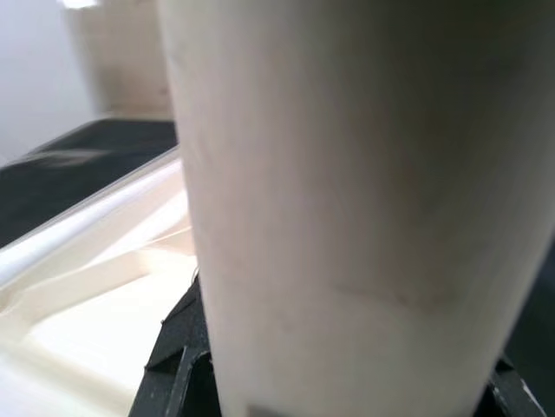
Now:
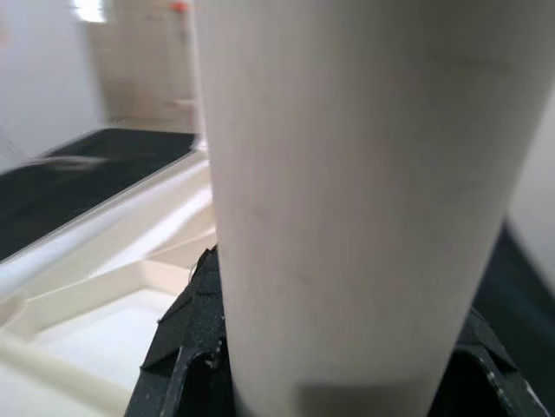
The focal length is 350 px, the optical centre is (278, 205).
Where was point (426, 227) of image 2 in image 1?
out of view
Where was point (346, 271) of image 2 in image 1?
out of view
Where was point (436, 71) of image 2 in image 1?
out of view
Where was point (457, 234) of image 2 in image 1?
out of view
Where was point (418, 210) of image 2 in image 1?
out of view
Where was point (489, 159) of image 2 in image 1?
out of view
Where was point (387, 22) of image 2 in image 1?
out of view
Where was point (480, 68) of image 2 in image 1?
out of view
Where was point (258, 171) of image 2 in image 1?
out of view
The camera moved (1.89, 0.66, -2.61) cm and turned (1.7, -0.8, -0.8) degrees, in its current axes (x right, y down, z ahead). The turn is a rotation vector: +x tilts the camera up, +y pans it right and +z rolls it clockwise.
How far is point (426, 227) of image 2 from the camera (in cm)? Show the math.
Same point in image 1: out of view, so can't triangulate
Depth: about 4.6 cm
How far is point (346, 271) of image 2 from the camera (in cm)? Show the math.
Same point in image 1: out of view, so can't triangulate
Depth: about 4.8 cm
